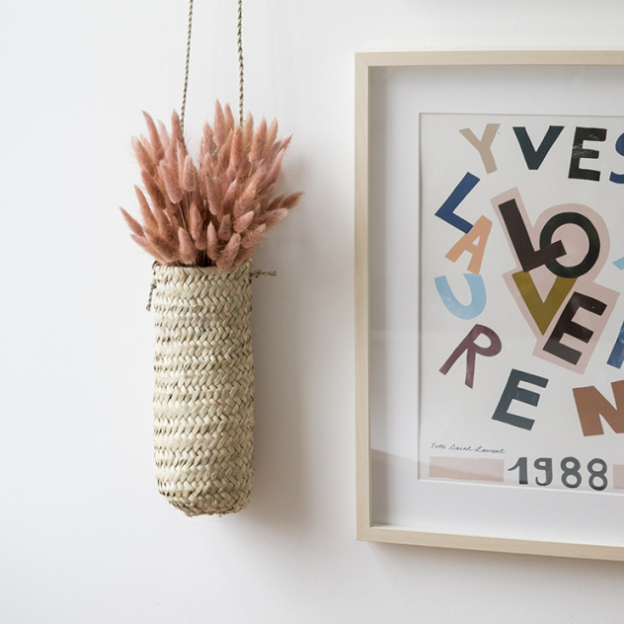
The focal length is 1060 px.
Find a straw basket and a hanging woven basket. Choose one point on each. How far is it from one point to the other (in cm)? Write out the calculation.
Straw basket: pixel (202, 388), depth ≈ 104.8 cm
Hanging woven basket: pixel (203, 264), depth ≈ 107.8 cm
Difference in the image plane ≈ 12.0 cm
Depth difference = 107.8 - 104.8 = 3.0 cm
Total distance = √(difference in the image plane² + depth difference²) = √(12.0² + 3.0²) = 12.4 cm
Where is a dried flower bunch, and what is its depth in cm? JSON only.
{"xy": [208, 192], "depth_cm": 103.8}
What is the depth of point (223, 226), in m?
1.045
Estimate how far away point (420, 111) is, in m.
1.122
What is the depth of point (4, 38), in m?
1.199
